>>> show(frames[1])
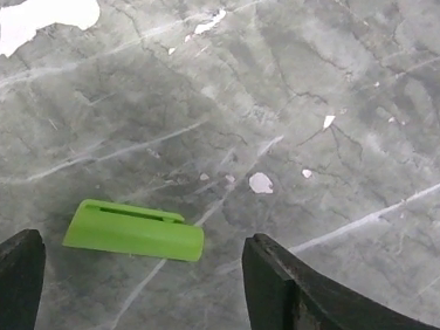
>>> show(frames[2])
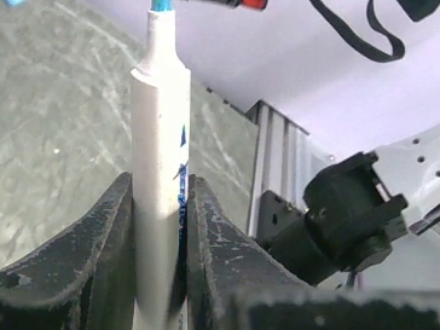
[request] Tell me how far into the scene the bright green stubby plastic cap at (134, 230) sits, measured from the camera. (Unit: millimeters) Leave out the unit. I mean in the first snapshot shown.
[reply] 150
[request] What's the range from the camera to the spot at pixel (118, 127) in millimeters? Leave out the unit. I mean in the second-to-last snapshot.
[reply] 152
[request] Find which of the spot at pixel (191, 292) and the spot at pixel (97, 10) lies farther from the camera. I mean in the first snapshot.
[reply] spot at pixel (191, 292)
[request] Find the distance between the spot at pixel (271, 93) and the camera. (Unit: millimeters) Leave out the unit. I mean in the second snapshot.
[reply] 763
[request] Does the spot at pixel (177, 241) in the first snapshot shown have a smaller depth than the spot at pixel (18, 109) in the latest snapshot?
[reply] Yep.
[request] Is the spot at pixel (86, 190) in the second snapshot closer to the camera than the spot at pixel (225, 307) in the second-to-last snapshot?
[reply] Nope.
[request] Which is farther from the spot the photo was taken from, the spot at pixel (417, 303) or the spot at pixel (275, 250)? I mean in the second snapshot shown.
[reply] spot at pixel (275, 250)
